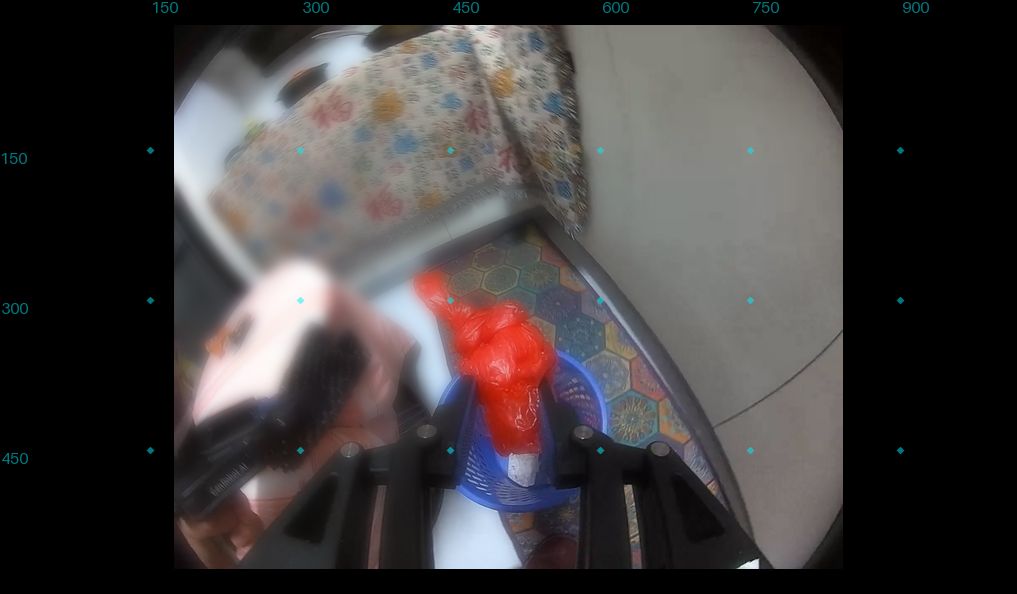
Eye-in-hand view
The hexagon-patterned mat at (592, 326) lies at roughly 67.1 cm from the camera.
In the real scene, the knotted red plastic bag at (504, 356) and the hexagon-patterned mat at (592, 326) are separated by 58.7 cm, point to point.
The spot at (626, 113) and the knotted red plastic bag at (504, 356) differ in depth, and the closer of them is the knotted red plastic bag at (504, 356).
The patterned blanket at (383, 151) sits 55.9 cm from the camera.
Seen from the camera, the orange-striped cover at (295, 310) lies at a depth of 27.3 cm.
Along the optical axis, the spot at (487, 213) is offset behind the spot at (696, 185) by 62.1 cm.
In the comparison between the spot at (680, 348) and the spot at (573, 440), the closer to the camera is the spot at (573, 440).
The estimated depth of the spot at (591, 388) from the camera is 34.7 cm.
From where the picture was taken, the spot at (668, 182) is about 27.8 cm away.
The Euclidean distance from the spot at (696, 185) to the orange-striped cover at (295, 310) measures 56.0 cm.
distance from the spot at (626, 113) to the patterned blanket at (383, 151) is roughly 61.8 cm
